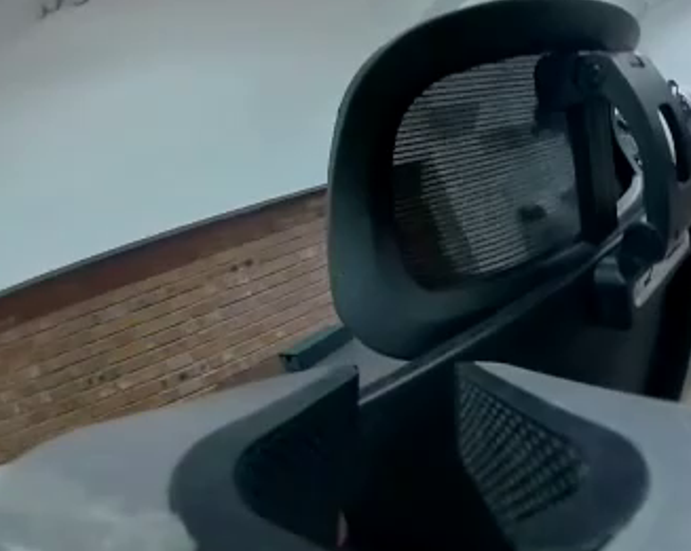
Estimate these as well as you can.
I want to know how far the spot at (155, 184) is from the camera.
Estimated at 1308 millimetres.
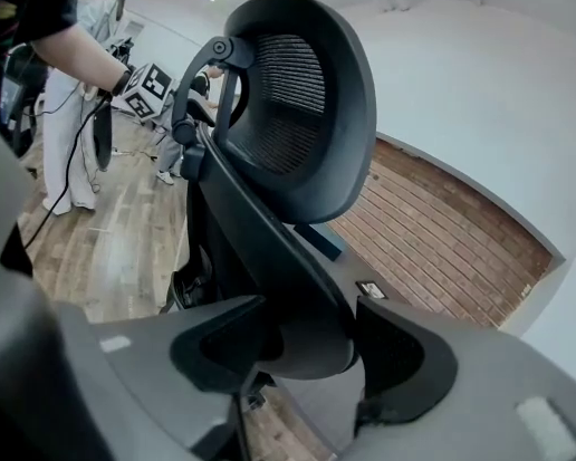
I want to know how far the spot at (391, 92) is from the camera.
Estimated at 750 millimetres.
